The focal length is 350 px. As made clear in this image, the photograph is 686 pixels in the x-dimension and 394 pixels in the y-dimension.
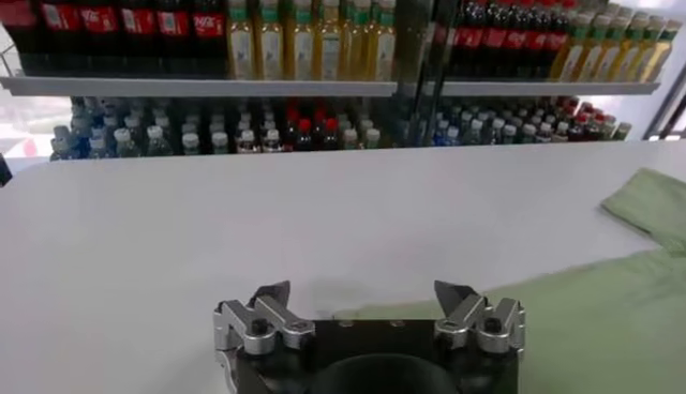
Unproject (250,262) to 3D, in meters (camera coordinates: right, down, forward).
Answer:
(-0.076, 0.049, 0.278)

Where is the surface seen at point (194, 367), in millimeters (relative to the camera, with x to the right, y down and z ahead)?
(-90, 99, 206)

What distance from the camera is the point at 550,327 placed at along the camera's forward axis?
0.252 metres

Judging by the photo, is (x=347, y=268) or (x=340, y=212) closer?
(x=347, y=268)

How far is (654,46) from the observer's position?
1.128 meters

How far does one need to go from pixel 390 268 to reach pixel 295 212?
107 millimetres

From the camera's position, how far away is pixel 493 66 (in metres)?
1.038

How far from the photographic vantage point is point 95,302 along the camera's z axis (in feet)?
0.774

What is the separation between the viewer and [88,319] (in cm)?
22.5

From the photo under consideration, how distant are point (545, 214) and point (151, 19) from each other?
837 millimetres

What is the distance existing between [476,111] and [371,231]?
105.3cm

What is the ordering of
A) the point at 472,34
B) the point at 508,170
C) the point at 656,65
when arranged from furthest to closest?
the point at 656,65 → the point at 472,34 → the point at 508,170

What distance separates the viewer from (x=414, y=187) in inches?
15.33

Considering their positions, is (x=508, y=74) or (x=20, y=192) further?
(x=508, y=74)

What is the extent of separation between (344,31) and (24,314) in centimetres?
84.5

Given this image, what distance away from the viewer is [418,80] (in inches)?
35.02

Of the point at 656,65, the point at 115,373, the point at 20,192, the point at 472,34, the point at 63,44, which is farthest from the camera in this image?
the point at 656,65

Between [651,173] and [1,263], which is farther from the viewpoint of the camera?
[651,173]

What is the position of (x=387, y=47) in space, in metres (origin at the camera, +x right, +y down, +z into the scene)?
(0.108, -0.398, 0.916)

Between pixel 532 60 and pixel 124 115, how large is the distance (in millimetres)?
1197

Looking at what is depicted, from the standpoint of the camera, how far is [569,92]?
1.138 meters

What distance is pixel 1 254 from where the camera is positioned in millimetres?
261

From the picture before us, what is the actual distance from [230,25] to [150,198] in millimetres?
621
